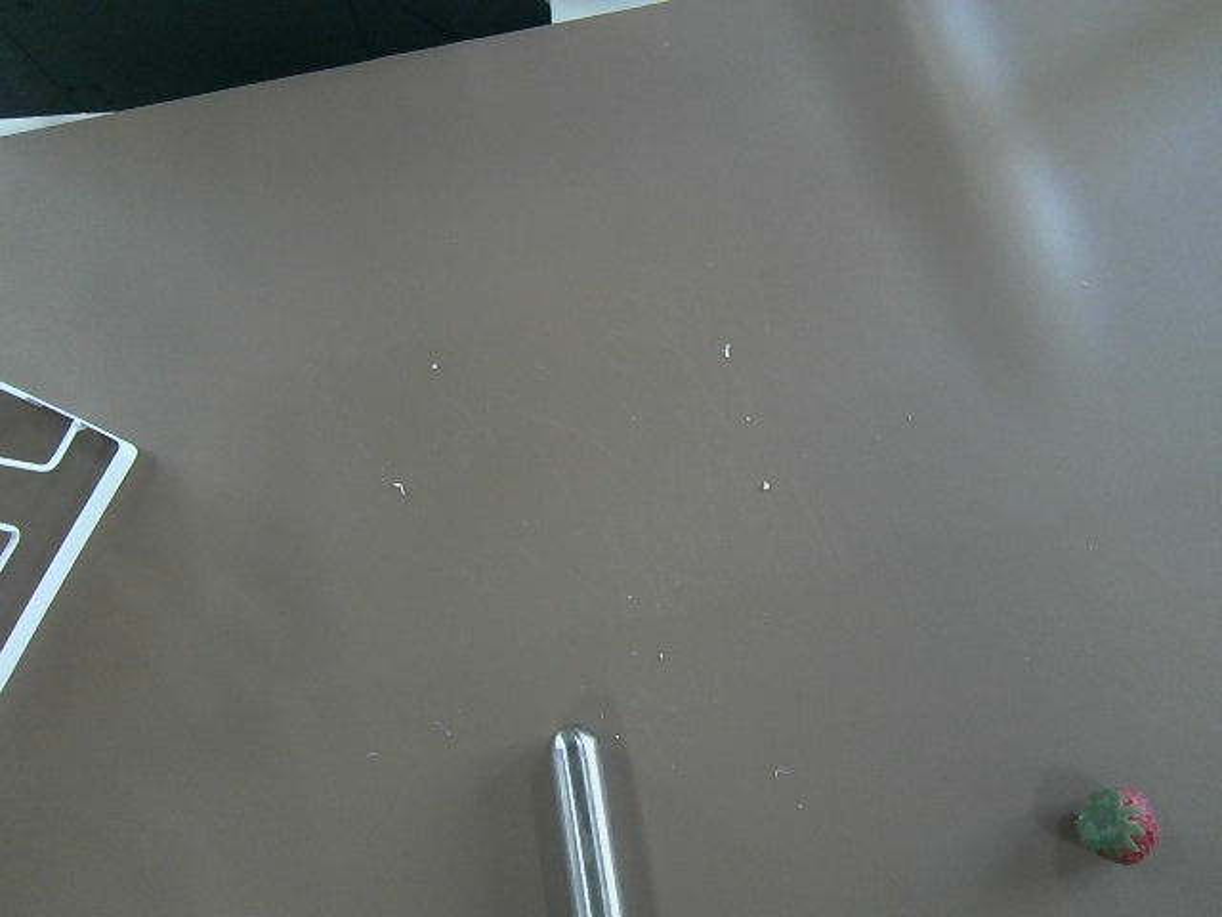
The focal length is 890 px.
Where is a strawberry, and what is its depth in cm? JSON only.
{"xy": [1117, 822], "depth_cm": 38.1}
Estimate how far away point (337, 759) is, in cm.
40.4
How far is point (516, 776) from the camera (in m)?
0.405
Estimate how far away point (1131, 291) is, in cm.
46.1
